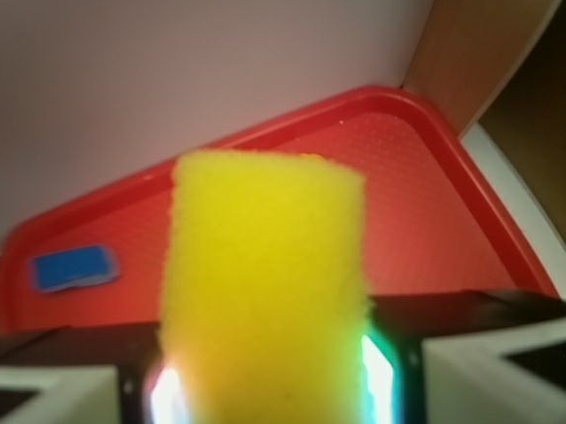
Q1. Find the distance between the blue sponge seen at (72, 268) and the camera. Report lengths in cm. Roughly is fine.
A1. 24 centimeters

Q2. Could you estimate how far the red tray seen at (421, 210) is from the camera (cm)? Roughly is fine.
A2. 25 centimeters

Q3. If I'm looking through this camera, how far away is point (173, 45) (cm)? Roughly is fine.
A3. 19 centimeters

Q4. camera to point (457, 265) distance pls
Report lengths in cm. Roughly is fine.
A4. 24 centimeters

